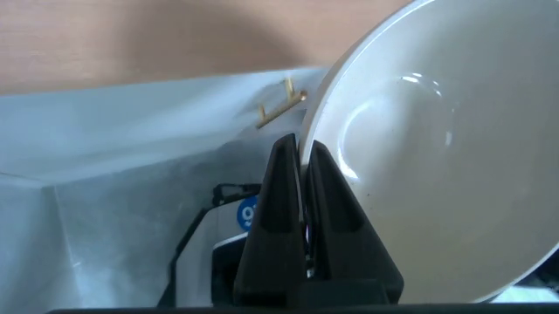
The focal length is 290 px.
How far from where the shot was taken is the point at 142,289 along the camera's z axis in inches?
32.28

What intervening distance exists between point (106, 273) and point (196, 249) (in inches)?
12.10

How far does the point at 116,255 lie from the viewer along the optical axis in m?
0.780

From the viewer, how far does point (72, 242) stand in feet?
2.387

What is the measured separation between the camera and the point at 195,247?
2.173 ft

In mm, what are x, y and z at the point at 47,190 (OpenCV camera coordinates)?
(-553, 72, 675)

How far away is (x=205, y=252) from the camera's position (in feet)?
2.212

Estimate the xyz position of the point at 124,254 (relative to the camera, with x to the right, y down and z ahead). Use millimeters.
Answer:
(-430, 261, 789)

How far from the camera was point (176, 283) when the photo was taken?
2.137 ft

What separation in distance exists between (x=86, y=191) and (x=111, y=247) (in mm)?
166

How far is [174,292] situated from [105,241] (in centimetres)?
27.0

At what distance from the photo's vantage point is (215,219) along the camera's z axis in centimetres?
68.4

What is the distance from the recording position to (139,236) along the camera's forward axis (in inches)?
31.82

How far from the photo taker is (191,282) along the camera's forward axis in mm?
661

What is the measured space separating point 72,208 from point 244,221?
17.59 inches

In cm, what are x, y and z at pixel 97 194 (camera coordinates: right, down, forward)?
(-48.4, 9.2, 75.5)
